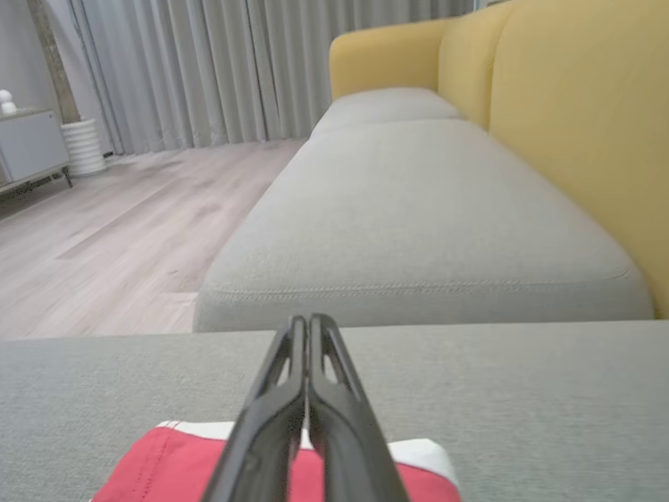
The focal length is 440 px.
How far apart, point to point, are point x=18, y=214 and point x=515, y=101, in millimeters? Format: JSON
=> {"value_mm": 2456}
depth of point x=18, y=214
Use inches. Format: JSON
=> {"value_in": 90.3}
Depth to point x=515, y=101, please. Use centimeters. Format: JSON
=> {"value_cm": 115.4}
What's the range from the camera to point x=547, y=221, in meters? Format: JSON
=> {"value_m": 0.609}
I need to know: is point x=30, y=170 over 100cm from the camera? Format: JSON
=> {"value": true}
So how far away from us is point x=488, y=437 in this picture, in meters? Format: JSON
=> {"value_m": 0.245}
